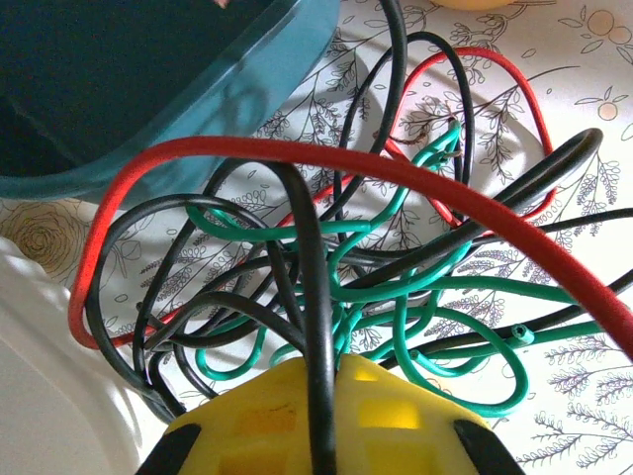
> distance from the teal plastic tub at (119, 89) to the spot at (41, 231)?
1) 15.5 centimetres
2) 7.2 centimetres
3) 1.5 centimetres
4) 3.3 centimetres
2) 7.2 centimetres
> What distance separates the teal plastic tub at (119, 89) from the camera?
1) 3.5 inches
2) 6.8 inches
2) 6.8 inches
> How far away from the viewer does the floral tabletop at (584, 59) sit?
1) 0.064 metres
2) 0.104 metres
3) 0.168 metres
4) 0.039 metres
3) 0.168 metres
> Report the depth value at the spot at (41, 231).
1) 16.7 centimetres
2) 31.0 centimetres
1) 16.7 centimetres
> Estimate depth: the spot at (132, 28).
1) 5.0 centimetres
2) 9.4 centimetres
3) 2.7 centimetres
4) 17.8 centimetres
4) 17.8 centimetres
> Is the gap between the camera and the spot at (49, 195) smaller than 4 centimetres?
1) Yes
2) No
2) No
